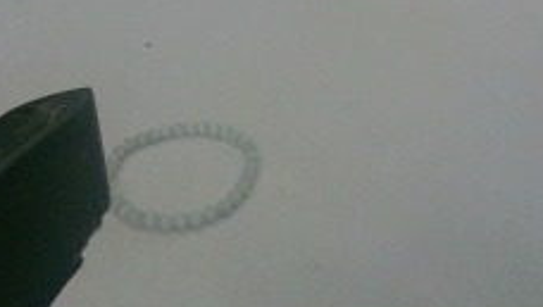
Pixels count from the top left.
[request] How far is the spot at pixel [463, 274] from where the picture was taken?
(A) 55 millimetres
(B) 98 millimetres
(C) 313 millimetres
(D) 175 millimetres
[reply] D
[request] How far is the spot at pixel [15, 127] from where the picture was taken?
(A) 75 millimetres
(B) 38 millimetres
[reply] A
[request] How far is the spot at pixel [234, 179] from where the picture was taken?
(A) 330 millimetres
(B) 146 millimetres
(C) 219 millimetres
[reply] C
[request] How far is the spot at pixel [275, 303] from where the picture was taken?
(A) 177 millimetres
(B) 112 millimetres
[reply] A
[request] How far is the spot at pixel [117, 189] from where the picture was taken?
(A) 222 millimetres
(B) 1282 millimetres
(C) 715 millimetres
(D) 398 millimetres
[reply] A
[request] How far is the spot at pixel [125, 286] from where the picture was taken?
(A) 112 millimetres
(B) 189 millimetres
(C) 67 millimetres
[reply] B
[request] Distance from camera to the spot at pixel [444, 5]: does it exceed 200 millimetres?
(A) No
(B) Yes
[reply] B
